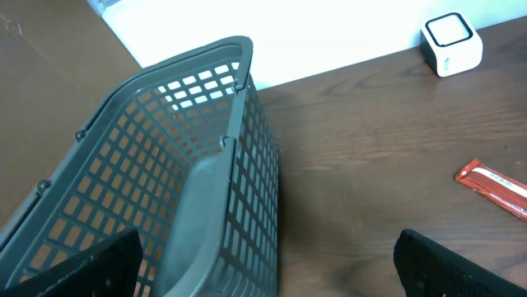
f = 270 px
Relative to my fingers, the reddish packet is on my right.
